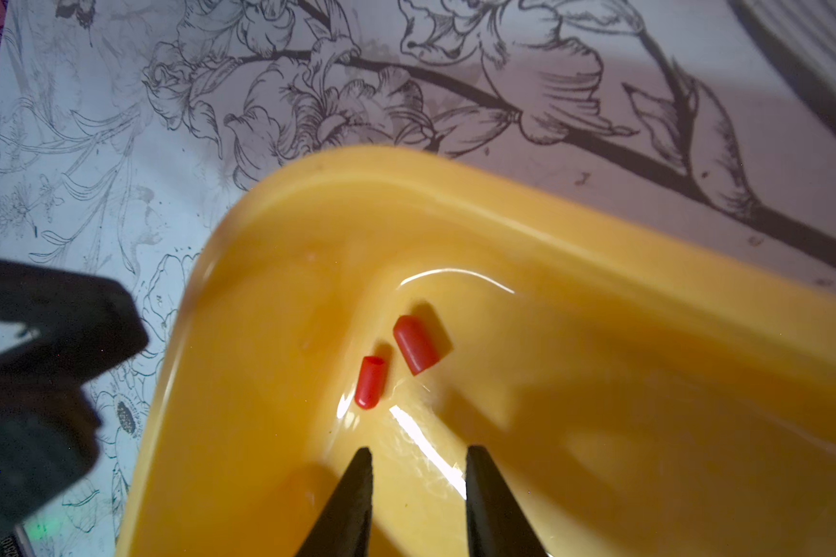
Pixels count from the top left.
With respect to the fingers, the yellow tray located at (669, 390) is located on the right.
